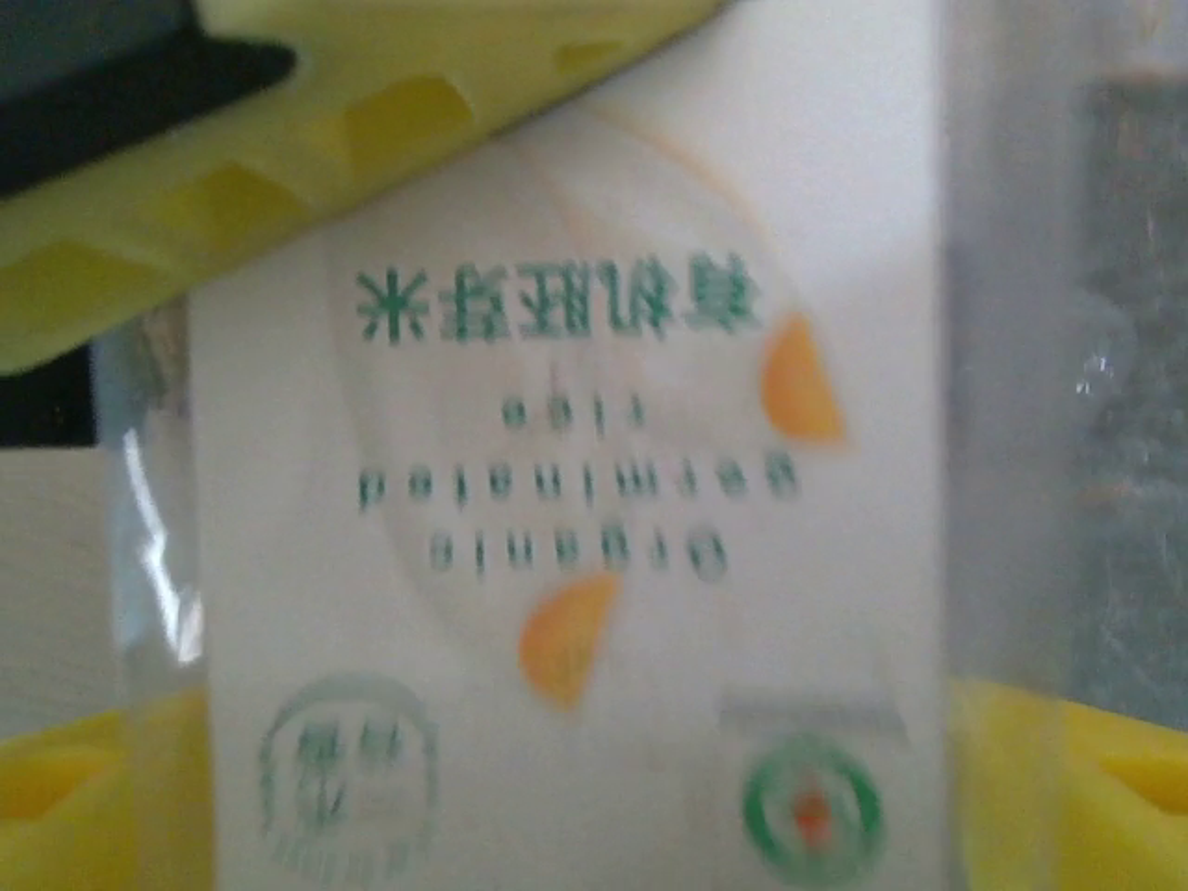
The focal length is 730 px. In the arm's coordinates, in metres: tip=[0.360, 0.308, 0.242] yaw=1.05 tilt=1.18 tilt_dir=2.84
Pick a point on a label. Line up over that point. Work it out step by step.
Label: pixel (682, 270)
Where the gripper would land: (604, 712)
Error right in the image: about 0.032 m
Error up in the image: about 0.016 m
Image right, in the arm's axes = (cos(yaw), sin(yaw)) = (cos(1.05), sin(1.05)) = (0.498, 0.867)
Image up, in the arm's axes = (-sin(yaw), cos(yaw)) = (-0.867, 0.498)
Move = error right * image right + error up * image up = 0.032 * (0.498, 0.867) + 0.016 * (-0.867, 0.498) = (0.002, 0.036) m
New position = tip + move = (0.360, 0.308) + (0.002, 0.036) = (0.362, 0.344) m
Length of the move = sqrt(0.002^2 + 0.036^2) = 0.036 m
Already lined up (within 0.02 m)? 0.036 >= 0.02, so no
